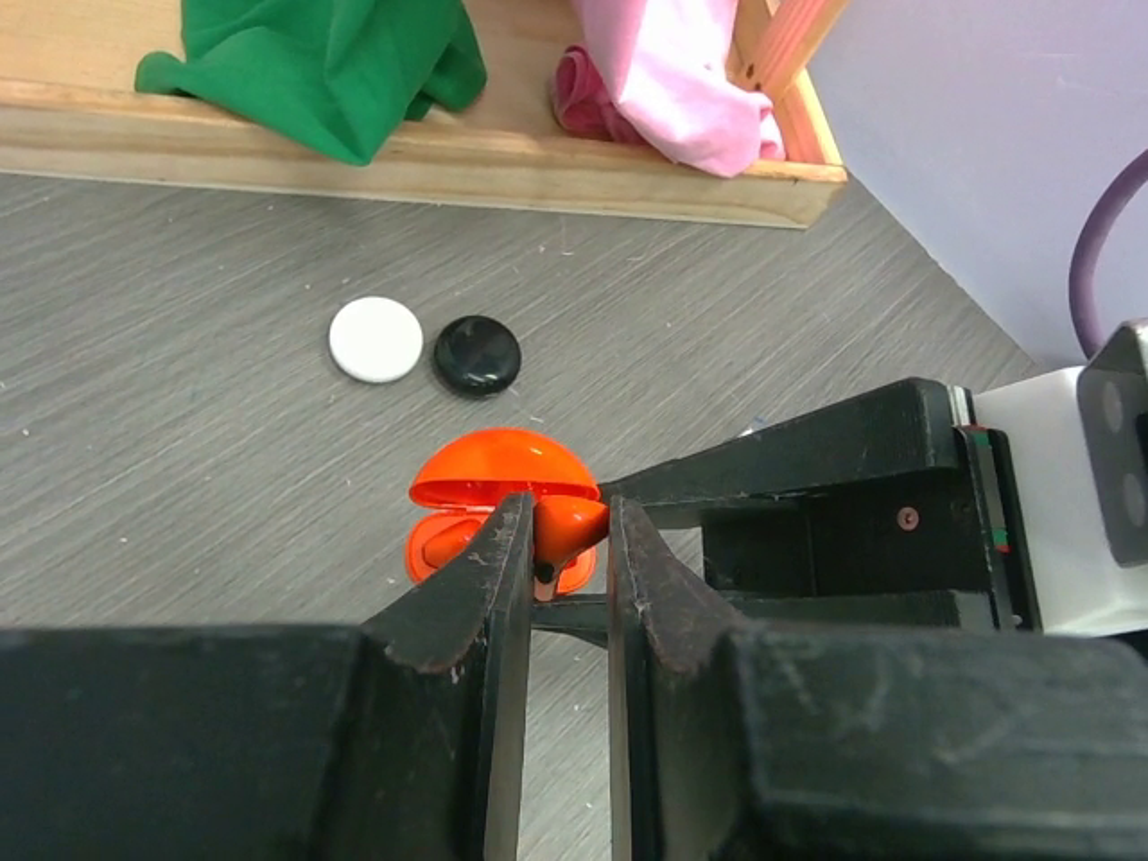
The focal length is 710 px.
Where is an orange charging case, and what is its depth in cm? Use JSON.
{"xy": [488, 465], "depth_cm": 16.9}
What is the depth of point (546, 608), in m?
0.184
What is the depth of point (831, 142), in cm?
50.6
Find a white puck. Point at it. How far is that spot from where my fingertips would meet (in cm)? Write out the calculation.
Where the fingertips would meet: at (563, 513), depth: about 14.9 cm
White puck: at (377, 332), depth: about 38.0 cm
Ahead = object depth - fingertip depth = 38.0 - 14.9 = 23.1 cm
Right of the fingertips: about -10.4 cm
Down from the fingertips: about -7.1 cm
Straight-line distance = sqrt(ahead^2 + right^2 + down^2) = sqrt(23.1^2 + (-10.4)^2 + (-7.1)^2) = 26.3 cm
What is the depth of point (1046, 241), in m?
0.550
